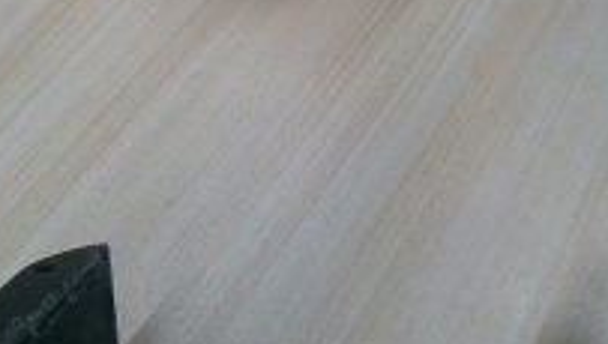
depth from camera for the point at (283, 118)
129 mm
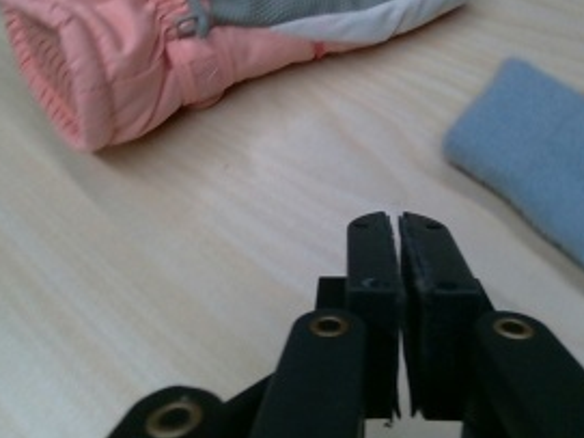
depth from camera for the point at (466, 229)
157 mm
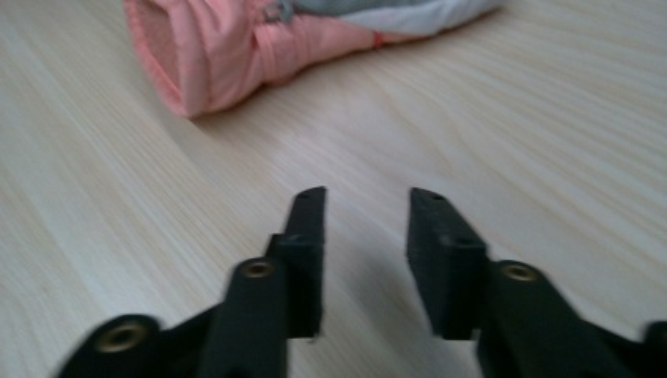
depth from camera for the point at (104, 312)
125 mm
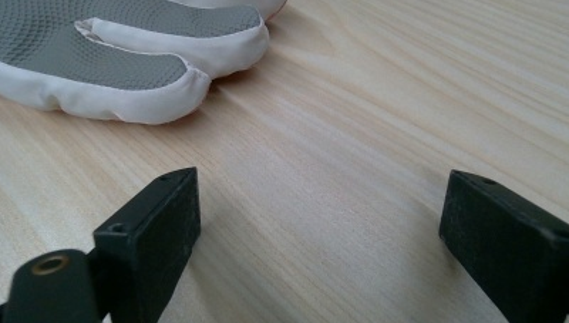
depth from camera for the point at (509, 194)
70 mm
